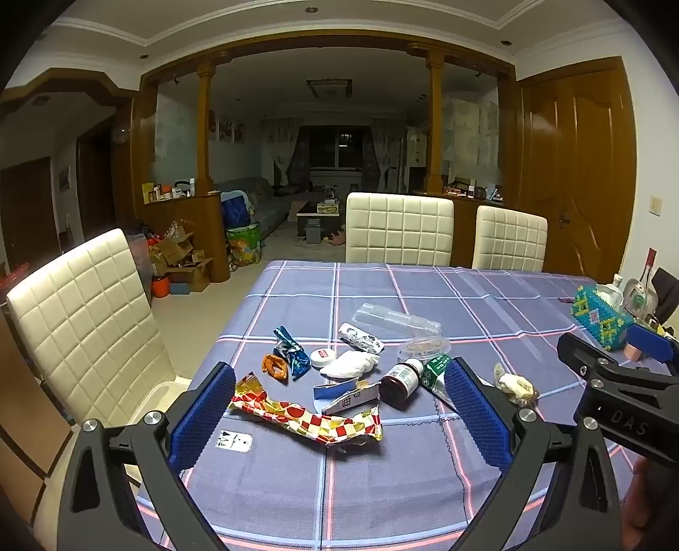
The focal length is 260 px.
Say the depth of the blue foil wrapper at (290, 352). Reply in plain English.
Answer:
It's roughly 1.3 feet from the lens.
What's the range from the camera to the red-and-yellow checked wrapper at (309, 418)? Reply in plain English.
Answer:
The red-and-yellow checked wrapper at (309, 418) sits about 0.9 feet away.
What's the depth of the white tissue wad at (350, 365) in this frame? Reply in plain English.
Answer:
I'd estimate 1.2 feet.
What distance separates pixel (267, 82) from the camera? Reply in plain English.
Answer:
Somewhere near 9.5 feet.
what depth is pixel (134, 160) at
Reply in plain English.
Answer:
Roughly 5.7 feet.
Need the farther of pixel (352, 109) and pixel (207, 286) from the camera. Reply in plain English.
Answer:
Probably pixel (352, 109).
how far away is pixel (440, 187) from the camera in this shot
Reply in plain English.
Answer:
It's 6.5 feet away.
